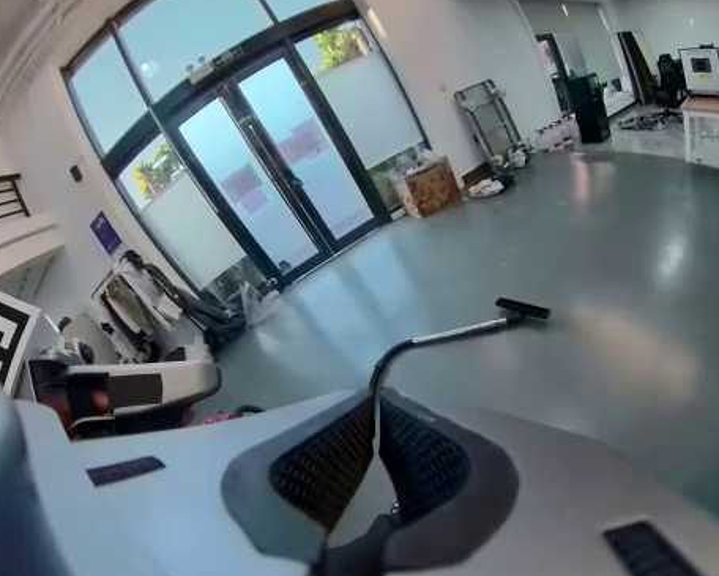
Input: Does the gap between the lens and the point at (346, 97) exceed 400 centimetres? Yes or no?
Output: No
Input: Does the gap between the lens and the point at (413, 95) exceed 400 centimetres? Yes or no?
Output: No
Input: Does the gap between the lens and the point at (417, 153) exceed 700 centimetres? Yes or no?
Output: No
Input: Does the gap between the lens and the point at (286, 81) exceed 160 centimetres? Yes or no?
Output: Yes
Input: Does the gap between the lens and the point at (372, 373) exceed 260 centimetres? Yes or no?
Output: No
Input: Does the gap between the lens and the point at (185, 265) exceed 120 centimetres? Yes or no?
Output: Yes
